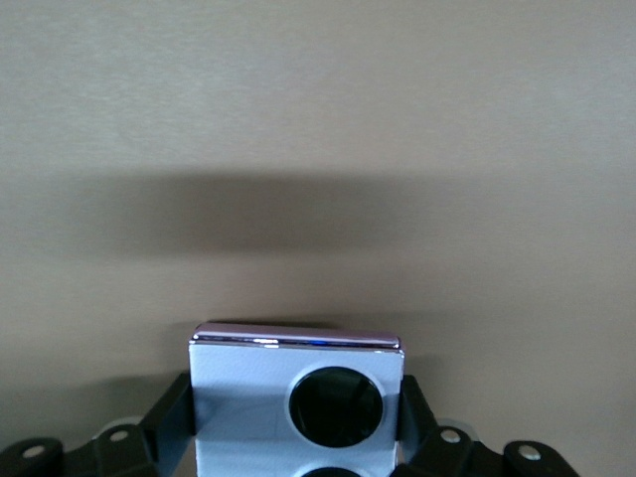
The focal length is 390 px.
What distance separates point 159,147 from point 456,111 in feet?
0.347

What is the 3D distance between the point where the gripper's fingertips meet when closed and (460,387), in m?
0.073

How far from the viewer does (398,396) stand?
0.135 metres

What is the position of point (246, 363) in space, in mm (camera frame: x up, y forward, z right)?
(-41, 132, -25)

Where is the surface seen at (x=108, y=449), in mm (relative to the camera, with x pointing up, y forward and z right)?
(-55, 102, -57)

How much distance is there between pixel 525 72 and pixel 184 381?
0.173 metres

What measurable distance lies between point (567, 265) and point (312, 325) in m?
0.116

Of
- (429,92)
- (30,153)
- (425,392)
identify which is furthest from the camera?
(425,392)

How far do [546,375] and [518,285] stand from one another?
51 mm

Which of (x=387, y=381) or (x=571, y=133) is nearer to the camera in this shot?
(x=387, y=381)

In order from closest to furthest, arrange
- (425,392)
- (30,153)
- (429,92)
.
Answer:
1. (30,153)
2. (429,92)
3. (425,392)

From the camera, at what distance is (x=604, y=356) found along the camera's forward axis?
0.186 m

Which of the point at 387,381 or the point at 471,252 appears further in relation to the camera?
the point at 471,252

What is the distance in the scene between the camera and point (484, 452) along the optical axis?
0.353 ft

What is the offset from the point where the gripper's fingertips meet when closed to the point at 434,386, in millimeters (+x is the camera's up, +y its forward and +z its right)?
(-1, 5, 60)

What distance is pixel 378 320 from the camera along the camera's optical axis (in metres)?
0.156

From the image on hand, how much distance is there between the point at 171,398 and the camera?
13.1 cm

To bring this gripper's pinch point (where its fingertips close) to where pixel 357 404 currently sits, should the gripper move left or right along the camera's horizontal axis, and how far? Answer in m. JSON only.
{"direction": "right", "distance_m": 0.023}

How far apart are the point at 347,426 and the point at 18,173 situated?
0.441 feet

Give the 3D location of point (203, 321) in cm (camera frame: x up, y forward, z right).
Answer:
(-2.9, 14.2, -4.3)

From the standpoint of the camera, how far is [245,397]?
13.4 centimetres

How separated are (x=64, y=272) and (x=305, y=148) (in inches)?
3.60

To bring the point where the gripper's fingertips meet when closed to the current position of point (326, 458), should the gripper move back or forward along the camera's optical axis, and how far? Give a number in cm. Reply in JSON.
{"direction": "back", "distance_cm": 2.7}

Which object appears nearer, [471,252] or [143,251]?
[143,251]

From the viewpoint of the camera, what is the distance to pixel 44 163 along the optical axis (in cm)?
11.9

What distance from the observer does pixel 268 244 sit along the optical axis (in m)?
0.140

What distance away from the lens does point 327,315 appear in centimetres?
15.1
